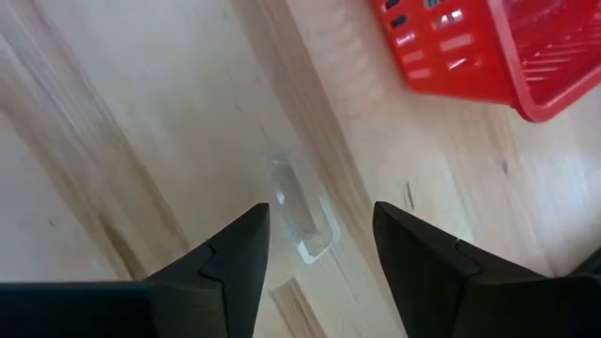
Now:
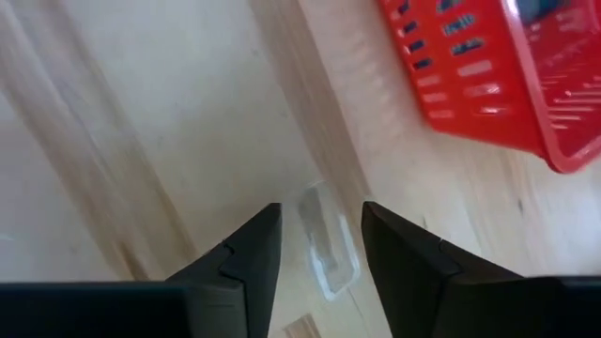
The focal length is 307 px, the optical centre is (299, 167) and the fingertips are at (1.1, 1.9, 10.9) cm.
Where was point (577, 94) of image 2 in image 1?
[557, 47]
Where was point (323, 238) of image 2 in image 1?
[300, 205]
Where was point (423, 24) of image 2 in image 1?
out of view
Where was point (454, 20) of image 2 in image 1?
out of view
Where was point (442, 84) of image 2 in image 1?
[419, 42]
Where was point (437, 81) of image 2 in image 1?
[414, 39]
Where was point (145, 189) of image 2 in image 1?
[119, 158]
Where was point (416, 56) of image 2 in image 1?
[392, 14]
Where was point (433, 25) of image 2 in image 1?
out of view
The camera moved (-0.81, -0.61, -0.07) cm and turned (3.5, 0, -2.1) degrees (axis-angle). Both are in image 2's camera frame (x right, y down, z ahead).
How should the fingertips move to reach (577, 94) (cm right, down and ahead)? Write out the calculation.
In image 1: (557, 47)
Lens distortion: small
Corrected for the turn = (557, 47) rotated by (-3.5, 0, 2.1) degrees = (555, 77)
Parallax in x = 555 - 577 = -22 px
Pixels from centre = 555 - 299 = 256 px
Depth = (focal length * move right - pixels from centre * move ahead) / parallax = (307 * (-0.81) - 256 * (-0.07)) / (-22) = (-248.67 - (-17.92)) / (-22) = -230.75 / (-22) = 10.5 cm
Right of the camera = (x - centre x) * depth / focal length = (577 - 299) * 10.5 / 307 = 9.5 cm
Down from the camera = (y - centre y) * depth / focal length = (94 - 167) * 10.5 / 307 = -2.5 cm
Offset = (right, down, depth) - fingertips = (9.5, -2.5, 10.5) - (1.1, 1.9, 10.9) = (8.4, -4.4, -0.4) cm
If I closed now, would that point be between the fingertips? no
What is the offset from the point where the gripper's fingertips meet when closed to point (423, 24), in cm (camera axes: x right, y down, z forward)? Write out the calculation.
In image 1: out of view, so can't triangulate
Depth by eye ≈ 10.5 cm
Right of the camera = (x - centre x) * depth / focal length = (423 - 299) * 10.5 / 307 = 4.2 cm
Down from the camera = (y - centre y) * depth / focal length = (24 - 167) * 10.5 / 307 = -4.9 cm
Offset = (right, down, depth) - fingertips = (4.2, -4.9, 10.5) - (1.1, 1.9, 10.9) = (3.1, -6.8, -0.4) cm
If I closed now, would that point be between the fingertips? no
